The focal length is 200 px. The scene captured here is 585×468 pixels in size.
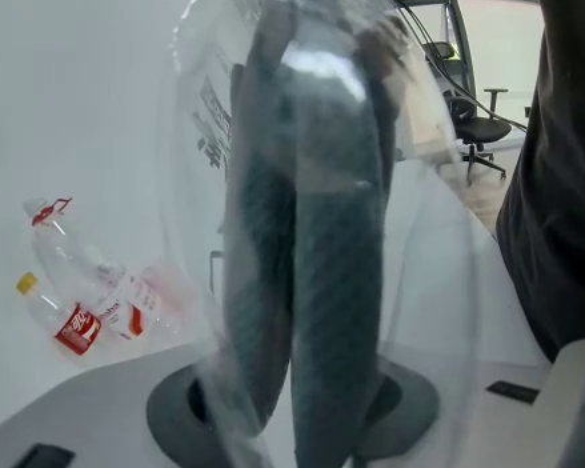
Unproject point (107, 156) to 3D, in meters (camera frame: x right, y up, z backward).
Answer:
(-0.344, 0.144, -0.280)

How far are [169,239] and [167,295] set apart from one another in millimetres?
125

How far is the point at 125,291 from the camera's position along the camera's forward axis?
0.760 feet

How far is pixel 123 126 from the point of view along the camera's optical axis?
311 millimetres

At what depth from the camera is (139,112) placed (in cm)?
34.9

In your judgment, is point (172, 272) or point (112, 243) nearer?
point (112, 243)

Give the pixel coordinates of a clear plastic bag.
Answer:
(429, 294)

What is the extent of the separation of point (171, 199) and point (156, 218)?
0.203ft

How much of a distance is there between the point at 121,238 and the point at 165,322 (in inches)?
6.72

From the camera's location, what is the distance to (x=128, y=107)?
1.056 feet

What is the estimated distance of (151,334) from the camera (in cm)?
26.5

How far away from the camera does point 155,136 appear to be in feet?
1.26

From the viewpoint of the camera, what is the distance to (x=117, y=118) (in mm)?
299

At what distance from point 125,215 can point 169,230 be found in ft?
0.34

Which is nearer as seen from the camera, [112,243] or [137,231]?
[112,243]

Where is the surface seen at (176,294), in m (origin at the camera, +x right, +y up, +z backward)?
(-0.229, -0.119, -0.356)

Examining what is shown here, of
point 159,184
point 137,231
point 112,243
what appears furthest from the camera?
point 159,184

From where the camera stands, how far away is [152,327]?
0.869ft
